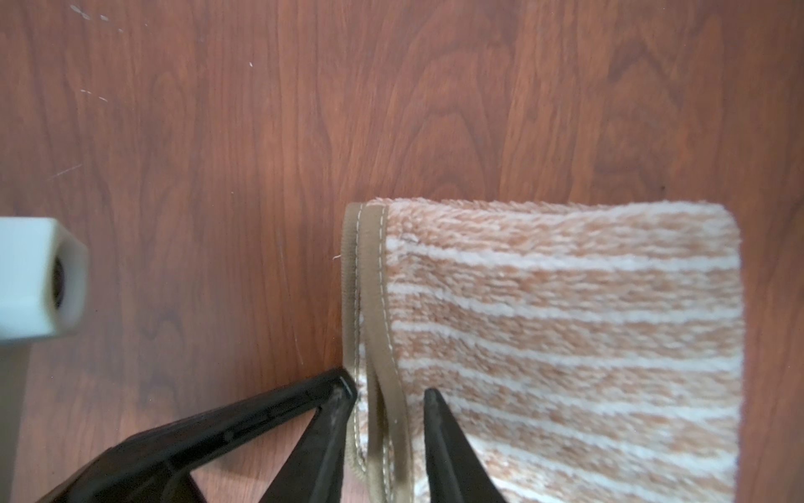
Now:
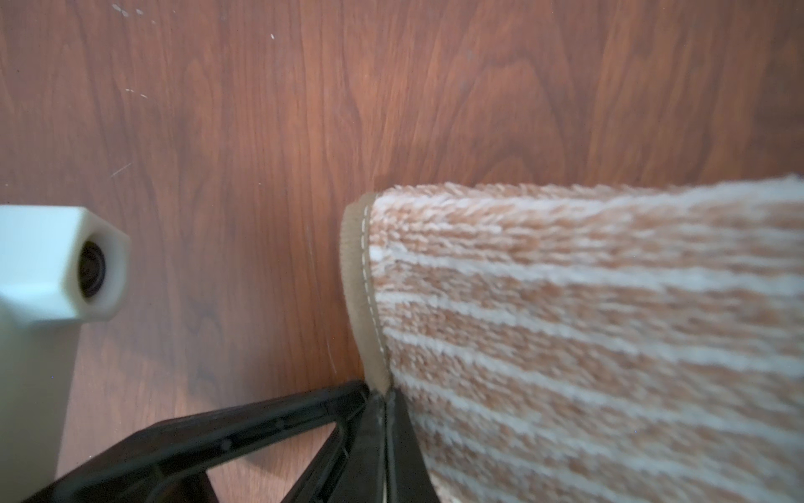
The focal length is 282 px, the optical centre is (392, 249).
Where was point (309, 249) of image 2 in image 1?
[280, 252]
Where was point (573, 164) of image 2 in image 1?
[491, 190]
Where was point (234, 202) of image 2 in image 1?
[203, 208]
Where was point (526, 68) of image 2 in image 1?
[459, 119]
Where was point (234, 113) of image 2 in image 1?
[208, 127]
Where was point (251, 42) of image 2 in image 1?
[228, 66]
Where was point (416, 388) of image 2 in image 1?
moved
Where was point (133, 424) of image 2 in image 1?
[62, 445]
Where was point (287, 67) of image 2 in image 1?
[263, 93]
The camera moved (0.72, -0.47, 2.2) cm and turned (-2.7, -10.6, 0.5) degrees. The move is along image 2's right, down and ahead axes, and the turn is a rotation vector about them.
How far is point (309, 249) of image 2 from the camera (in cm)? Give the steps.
Same point in image 1: (280, 252)
Lens distortion: small
Corrected for the turn = (280, 252) rotated by (2.7, 10.6, -0.5) degrees = (337, 240)
Shift in x = 337 − 309 = 28 px
Pixels from centre = 337 − 392 = -55 px
Depth = (focal length × move right − pixels from centre × move ahead) / shift = (282 × 0.72 − (-55) × 2.2) / 28 = (203.04 − (-121)) / 28 = 324.04 / 28 = 11.6 cm
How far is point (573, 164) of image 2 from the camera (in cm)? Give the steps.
Same point in image 1: (491, 190)
Lens distortion: small
Corrected for the turn = (491, 190) rotated by (2.7, 10.6, -0.5) degrees = (555, 169)
Shift in x = 555 − 573 = -18 px
Pixels from centre = 555 − 392 = 163 px
Depth = (focal length × move right − pixels from centre × move ahead) / shift = (282 × 0.72 − 163 × 2.2) / (-18) = (203.04 − 358.6) / (-18) = -155.56 / (-18) = 8.6 cm
